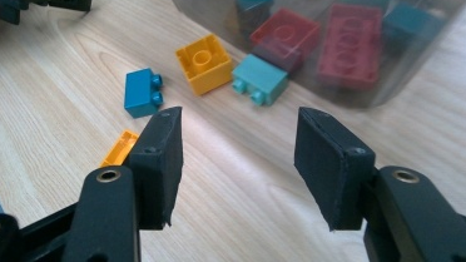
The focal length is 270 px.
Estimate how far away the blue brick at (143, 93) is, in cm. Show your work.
Actual span: about 3.4 cm
Edge pixels: (143, 69), (143, 115)
Span in the image = 115 - 69 = 46 px
Depth = focal length * actual span / span in the image = 270 * 3.4 / 46 = 20.0 cm
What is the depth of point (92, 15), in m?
0.278
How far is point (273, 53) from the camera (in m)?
0.170
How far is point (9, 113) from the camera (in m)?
0.231
